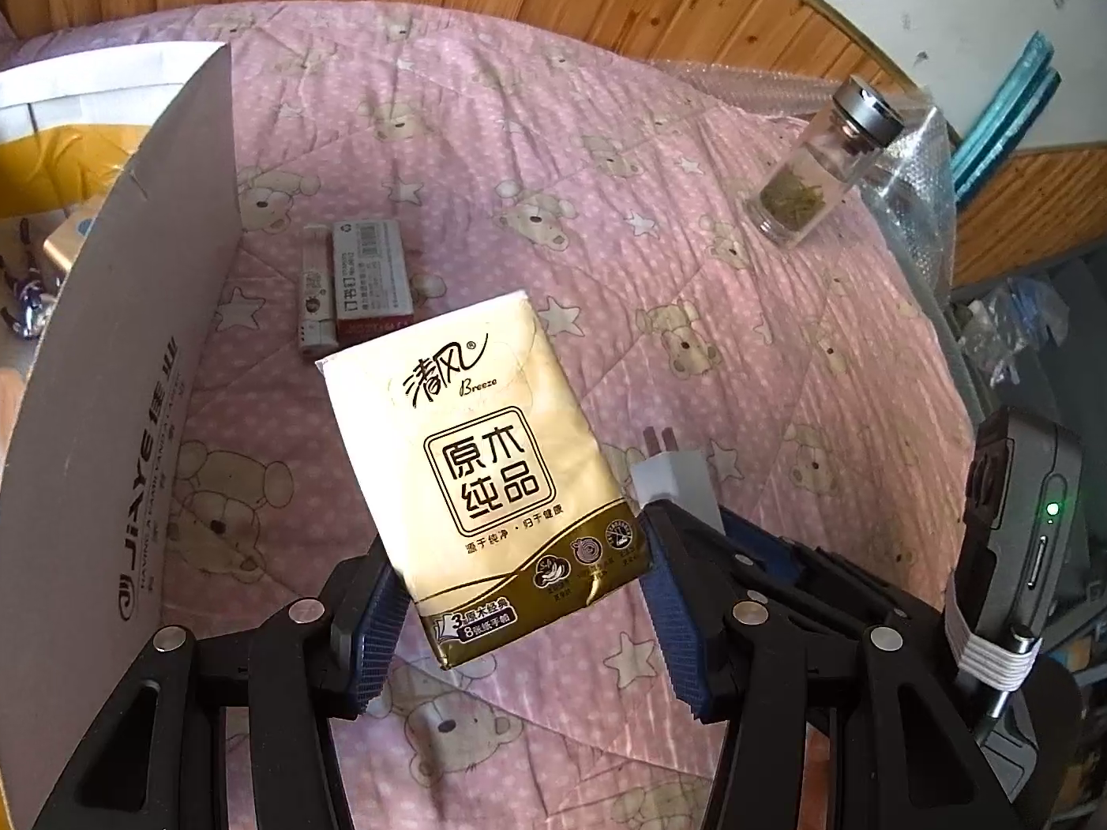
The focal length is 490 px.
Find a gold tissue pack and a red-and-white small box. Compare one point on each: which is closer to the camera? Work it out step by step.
Gold tissue pack: pixel (489, 468), depth: about 10.0 cm
Red-and-white small box: pixel (370, 283), depth: about 23.0 cm
Comparison: 10.0 < 23.0
Closer: gold tissue pack
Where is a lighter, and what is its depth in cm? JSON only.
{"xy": [315, 298], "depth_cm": 22.3}
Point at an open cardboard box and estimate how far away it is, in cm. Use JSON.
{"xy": [114, 373], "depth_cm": 10.6}
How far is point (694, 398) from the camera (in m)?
0.286
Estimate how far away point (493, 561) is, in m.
0.094
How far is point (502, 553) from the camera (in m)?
0.095
